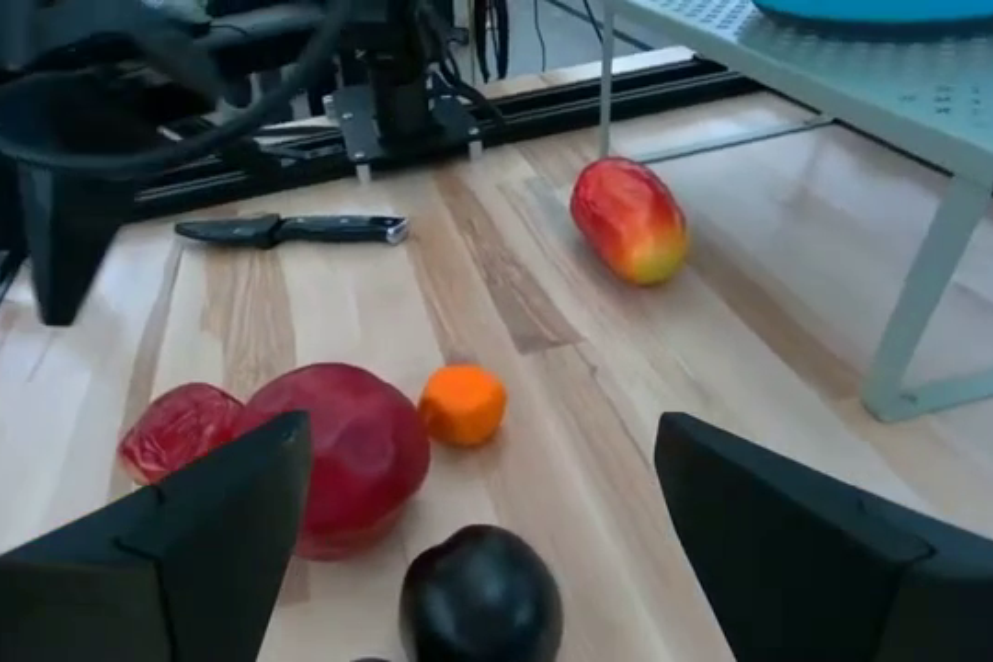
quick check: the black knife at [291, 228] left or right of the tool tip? left
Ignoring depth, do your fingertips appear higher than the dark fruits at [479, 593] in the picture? yes
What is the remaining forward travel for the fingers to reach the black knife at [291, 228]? about 0.382 metres
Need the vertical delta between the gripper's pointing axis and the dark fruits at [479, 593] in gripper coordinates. down by 0.094 metres
